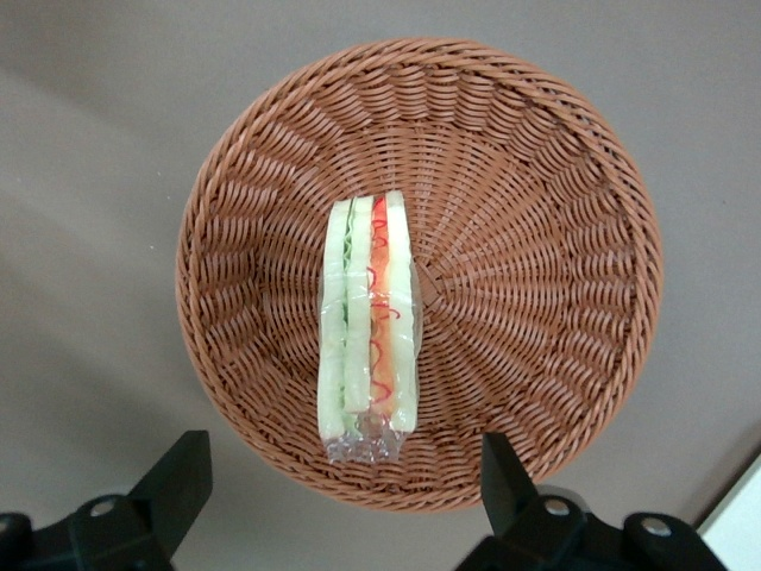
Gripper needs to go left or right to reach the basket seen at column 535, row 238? right
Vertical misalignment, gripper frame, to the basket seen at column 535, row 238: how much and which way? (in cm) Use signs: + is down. -6.3
